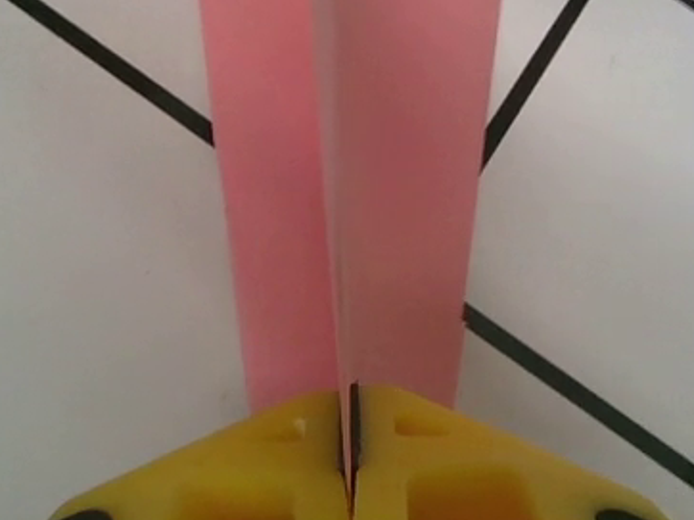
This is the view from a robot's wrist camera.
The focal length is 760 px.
Q: what's the forward distance to the paper at x=349, y=35 from the fingertips along the gripper's axis
A: 79 millimetres along the approach axis.
Q: Robot, how far up or down in your own frame do you need to shift to line up with the paper at x=349, y=35?
A: 26 millimetres up in the tool frame.
